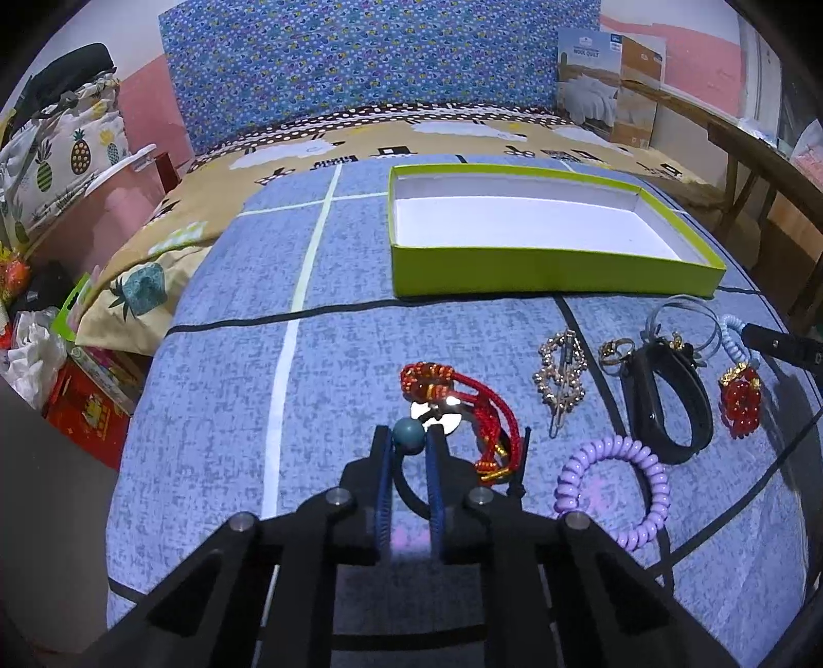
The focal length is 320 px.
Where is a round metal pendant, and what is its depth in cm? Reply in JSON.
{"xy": [455, 421], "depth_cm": 12.8}
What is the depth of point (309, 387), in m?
0.142
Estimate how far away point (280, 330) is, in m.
0.167
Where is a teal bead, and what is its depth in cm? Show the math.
Pixel: (407, 434)
Endpoints: (408, 417), (408, 454)
Span in the image = 454 − 417 = 37 px
Real span ≈ 1.5 cm
Depth = focal length × real span ÷ span in the image = 320 × 1.5 ÷ 37 = 13.0 cm
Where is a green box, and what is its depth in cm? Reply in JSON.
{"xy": [467, 228], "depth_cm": 22.7}
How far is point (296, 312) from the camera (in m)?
0.176
